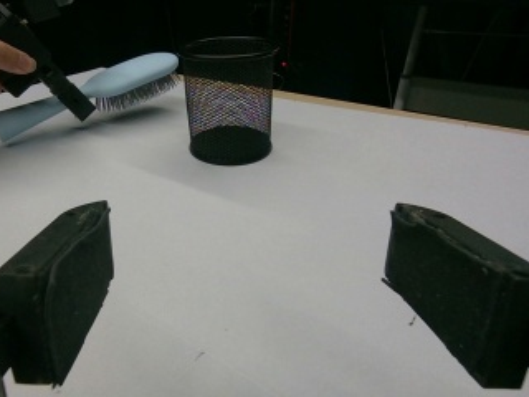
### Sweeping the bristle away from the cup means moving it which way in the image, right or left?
left

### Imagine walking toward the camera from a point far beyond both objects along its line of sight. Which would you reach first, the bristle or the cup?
the bristle

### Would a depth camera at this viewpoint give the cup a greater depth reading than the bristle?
no

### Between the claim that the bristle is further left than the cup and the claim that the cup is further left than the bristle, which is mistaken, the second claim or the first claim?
the second claim

